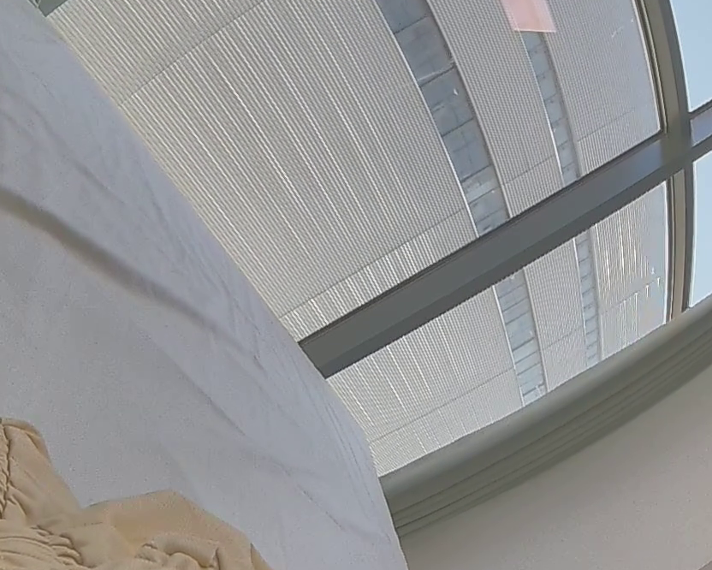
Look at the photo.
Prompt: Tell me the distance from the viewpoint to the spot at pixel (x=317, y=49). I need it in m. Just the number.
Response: 1.15

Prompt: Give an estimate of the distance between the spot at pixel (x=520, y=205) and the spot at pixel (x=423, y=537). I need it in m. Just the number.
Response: 1.56

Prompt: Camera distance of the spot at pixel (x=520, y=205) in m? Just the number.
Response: 1.60

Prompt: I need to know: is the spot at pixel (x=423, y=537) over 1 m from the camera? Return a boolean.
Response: True

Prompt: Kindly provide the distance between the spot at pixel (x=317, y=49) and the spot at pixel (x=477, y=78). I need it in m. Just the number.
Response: 0.50

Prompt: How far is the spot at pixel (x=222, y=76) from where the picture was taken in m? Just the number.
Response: 1.10

